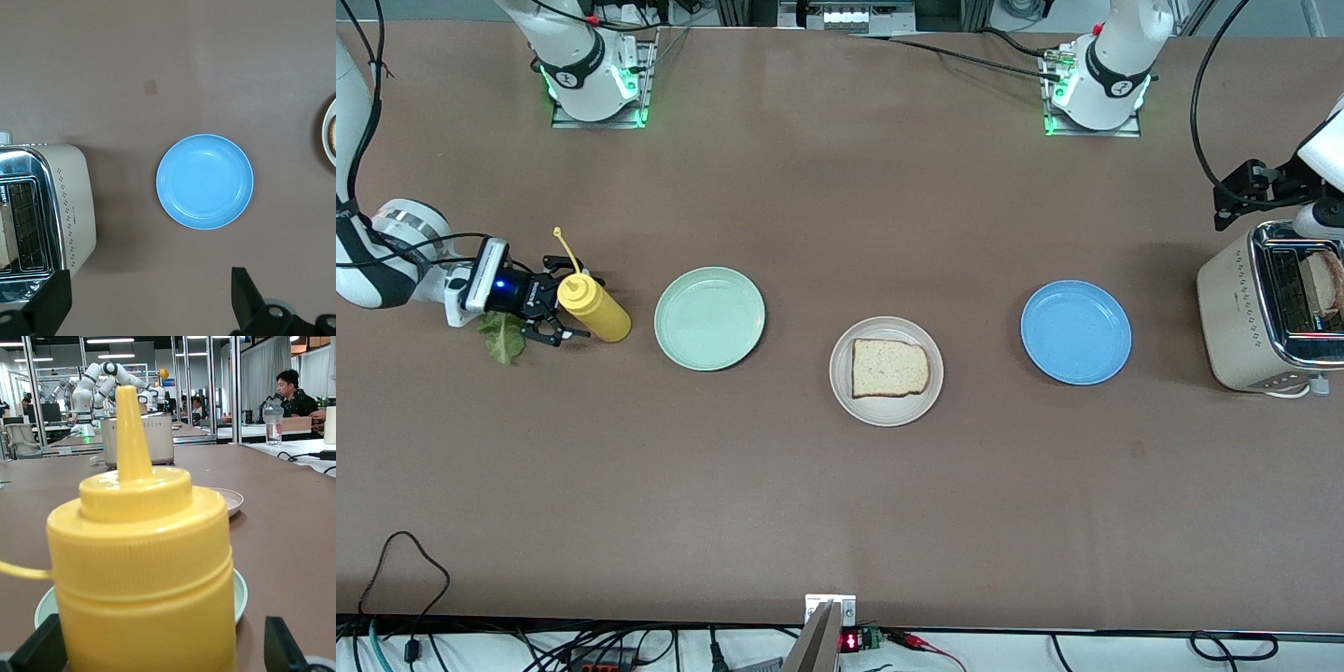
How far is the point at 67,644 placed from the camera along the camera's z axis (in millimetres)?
112

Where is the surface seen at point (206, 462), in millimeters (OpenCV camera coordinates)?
(138, -146, 1187)

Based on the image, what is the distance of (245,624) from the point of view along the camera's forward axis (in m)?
0.304

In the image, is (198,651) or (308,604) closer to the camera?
(198,651)

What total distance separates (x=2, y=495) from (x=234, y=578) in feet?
2.534

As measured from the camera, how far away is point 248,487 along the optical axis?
0.805 metres

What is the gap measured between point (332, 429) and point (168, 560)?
1.642 meters

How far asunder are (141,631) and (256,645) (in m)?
0.215

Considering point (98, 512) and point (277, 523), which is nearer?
point (98, 512)

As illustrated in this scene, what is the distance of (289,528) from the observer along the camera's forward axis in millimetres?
525

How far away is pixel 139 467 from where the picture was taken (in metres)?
0.103

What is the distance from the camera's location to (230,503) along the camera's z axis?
638 mm

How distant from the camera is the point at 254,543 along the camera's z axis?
18.90 inches

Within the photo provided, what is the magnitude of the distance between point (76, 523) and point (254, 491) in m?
0.704

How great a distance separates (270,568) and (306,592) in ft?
0.203

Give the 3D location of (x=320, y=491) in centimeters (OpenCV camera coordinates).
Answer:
(33.8, -2.8, 72.1)

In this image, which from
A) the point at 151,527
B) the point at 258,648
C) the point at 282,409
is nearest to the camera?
the point at 151,527

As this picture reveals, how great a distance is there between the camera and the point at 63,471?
1.235m

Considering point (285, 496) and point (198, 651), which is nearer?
point (198, 651)

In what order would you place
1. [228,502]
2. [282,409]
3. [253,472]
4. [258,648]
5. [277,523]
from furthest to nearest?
[282,409]
[253,472]
[228,502]
[277,523]
[258,648]

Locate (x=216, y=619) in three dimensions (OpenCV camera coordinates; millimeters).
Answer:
(15, 36, 103)

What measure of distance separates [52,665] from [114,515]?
82 mm

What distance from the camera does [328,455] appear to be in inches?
43.49
